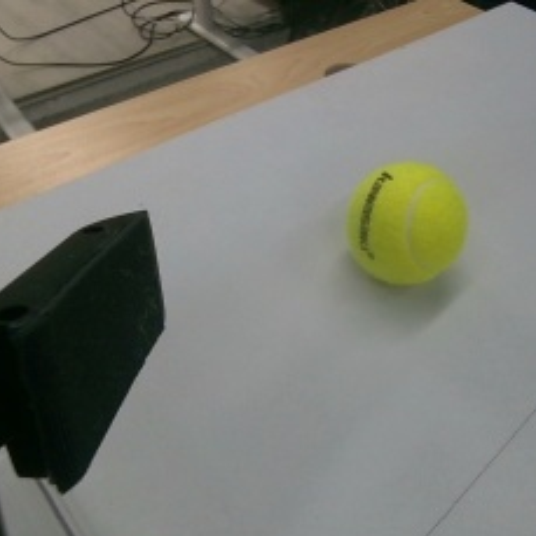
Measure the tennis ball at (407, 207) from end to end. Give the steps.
Real size ≈ 6.3 cm
Endpoints: (407, 162), (407, 284)
Size in the image = 284 - 162 = 122 px
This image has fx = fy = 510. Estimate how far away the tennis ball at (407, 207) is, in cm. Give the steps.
Distance from the camera = focal length * real size / size in the image = 510 * 6.3 / 122 = 26.3 cm
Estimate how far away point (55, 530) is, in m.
0.190
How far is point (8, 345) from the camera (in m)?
0.061
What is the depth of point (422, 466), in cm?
22.2
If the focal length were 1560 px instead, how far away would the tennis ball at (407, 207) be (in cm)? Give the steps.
Distance from the camera = focal length * real size / size in the image = 1560 * 6.3 / 122 = 80.6 cm
